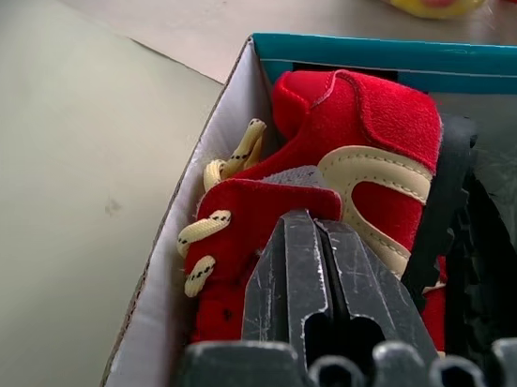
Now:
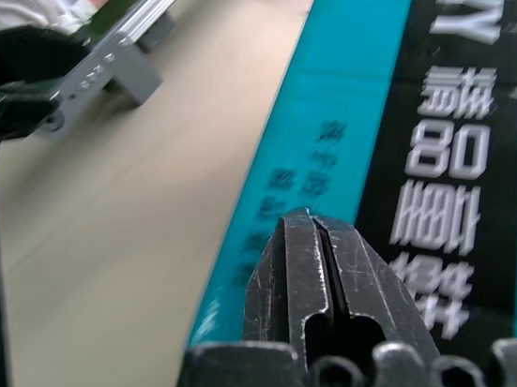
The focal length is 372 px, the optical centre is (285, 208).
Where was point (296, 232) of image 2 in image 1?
on the gripper
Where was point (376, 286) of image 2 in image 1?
on the gripper
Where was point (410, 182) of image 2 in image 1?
out of view
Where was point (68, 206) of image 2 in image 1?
out of view
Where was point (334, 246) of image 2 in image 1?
on the gripper
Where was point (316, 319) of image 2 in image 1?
on the gripper
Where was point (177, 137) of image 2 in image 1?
out of view
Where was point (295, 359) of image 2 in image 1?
on the gripper
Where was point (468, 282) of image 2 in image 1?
moved
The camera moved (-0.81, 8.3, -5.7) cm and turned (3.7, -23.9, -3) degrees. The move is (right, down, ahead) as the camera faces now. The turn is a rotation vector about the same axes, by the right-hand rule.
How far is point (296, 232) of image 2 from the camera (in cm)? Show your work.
In image 1: it moves with the camera, so can't triangulate
Depth ≈ 8.0 cm
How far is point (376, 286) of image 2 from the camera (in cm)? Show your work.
In image 1: it moves with the camera, so can't triangulate
Depth ≈ 6.8 cm
